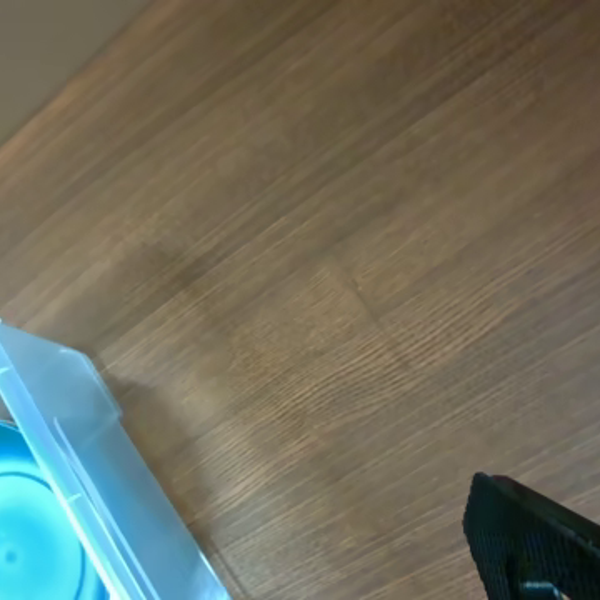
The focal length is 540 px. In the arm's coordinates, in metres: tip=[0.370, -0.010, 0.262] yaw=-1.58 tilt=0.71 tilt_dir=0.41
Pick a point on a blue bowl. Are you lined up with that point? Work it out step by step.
Blue bowl: pixel (17, 555)
Spot straight below the gripper: (364, 438)
Gap right in the picture ≈ -0.237 m
Gap up in the picture ≈ -0.084 m
Picture right, in the arm's axes = (cos(yaw), sin(yaw)) = (cos(-1.58), sin(-1.58)) = (-0.009, -1.000)
Picture up, in the arm's axes = (-sin(yaw), cos(yaw)) = (1.000, -0.009)
Move = gap right * picture right + gap up * picture up = -0.237 * (-0.009, -1.000) + (-0.084) * (1.000, -0.009) = (-0.082, 0.238) m
Target = tip + move = (0.370, -0.010) + (-0.082, 0.238) = (0.288, 0.228) m
Length of the move = sqrt((-0.082)^2 + 0.238^2) = 0.252 m
Lined up (within 0.02 m)? 0.252 >= 0.02, so no
